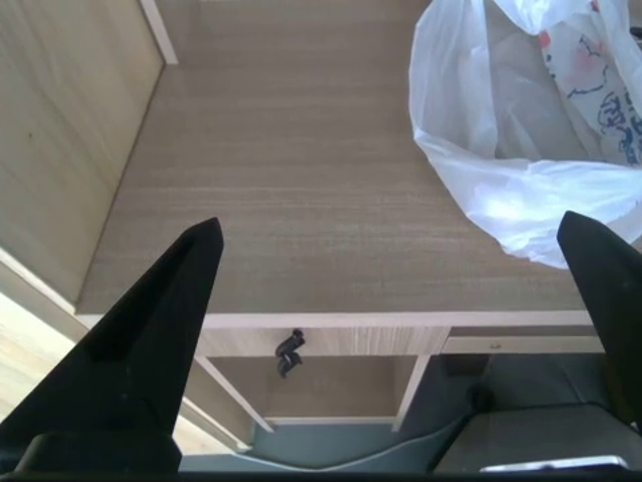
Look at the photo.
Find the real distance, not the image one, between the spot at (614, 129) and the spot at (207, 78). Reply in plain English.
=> Approximately 43.5cm.
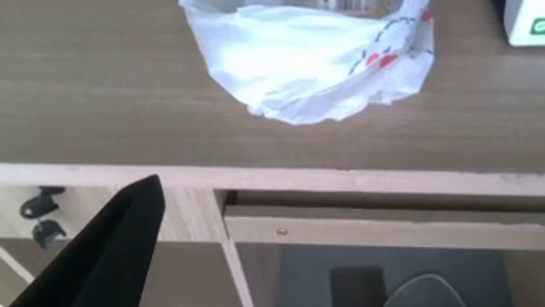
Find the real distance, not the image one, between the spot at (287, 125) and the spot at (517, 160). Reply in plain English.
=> Approximately 18.6cm.
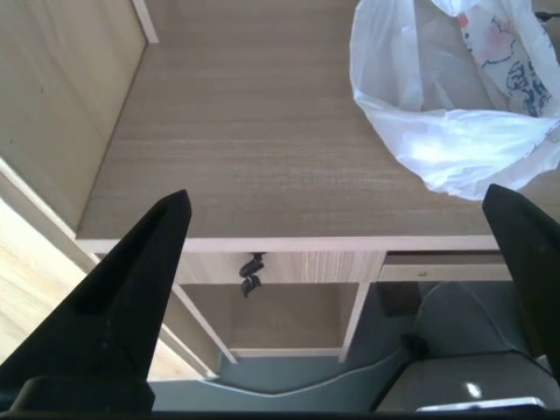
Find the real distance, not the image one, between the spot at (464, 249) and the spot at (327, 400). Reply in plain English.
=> Approximately 69.5cm.
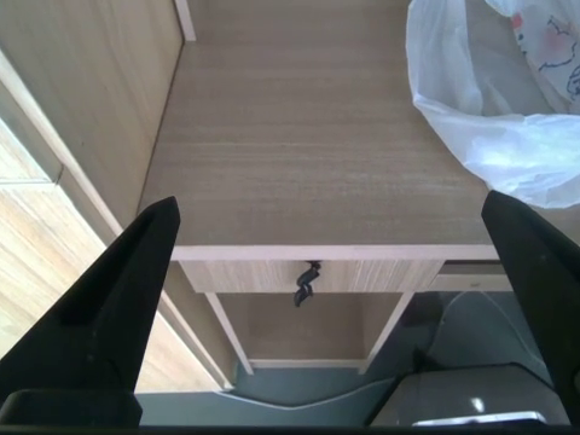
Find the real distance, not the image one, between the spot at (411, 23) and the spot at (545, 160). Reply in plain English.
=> Approximately 23.7cm.
